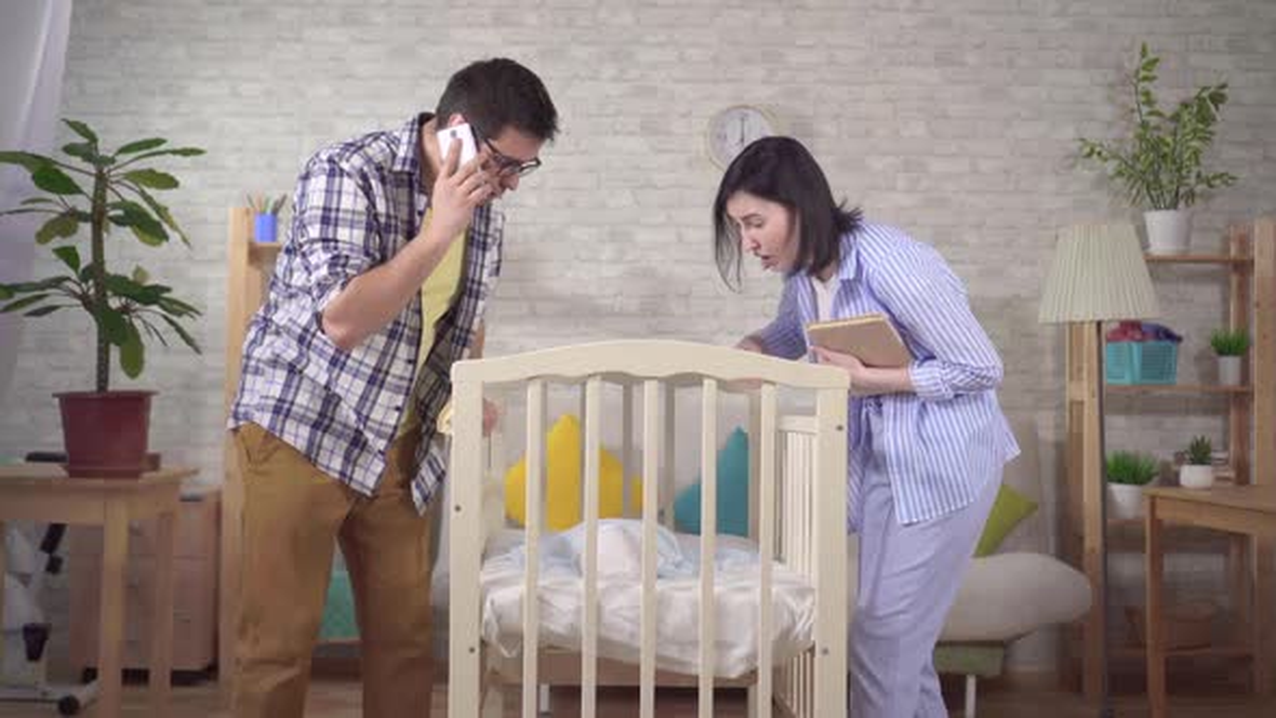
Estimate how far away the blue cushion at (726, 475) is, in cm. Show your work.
Edges: (735, 427), (735, 536)
True size ≈ 34.0 cm
Size in the image = 536 − 427 = 109 px
Focal length ≈ 1150 px
Depth = focal length × true size / size in the image = 1150 × 34.0 / 109 = 358.7 cm
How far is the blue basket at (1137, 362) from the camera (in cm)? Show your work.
Edges: (1103, 360), (1178, 360)
True size ≈ 24.0 cm
Size in the image = 1178 − 1103 = 75 px
Depth = focal length × true size / size in the image = 1150 × 24.0 / 75 = 368.0 cm
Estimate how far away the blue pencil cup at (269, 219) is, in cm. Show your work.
Edges: (266, 195), (266, 243)
True size ≈ 15.4 cm
Size in the image = 243 − 195 = 48 px
Depth = focal length × true size / size in the image = 1150 × 15.4 / 48 = 369.0 cm
